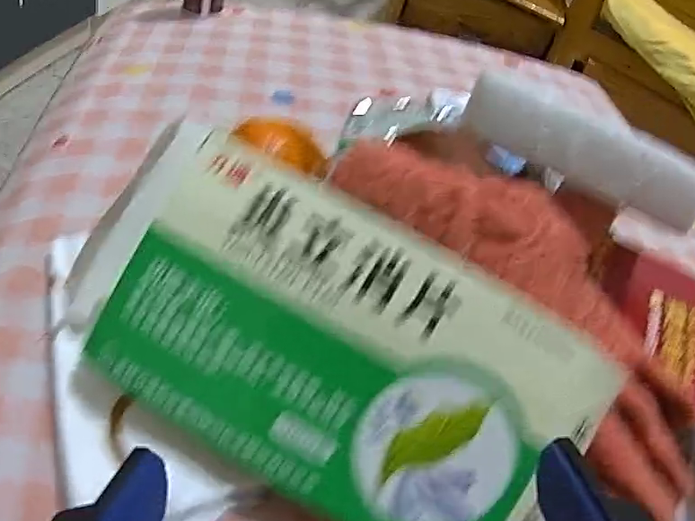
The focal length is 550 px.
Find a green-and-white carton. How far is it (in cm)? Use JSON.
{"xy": [327, 371], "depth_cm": 15.4}
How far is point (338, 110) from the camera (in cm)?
32.0
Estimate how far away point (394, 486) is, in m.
0.152
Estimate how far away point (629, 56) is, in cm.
113.3
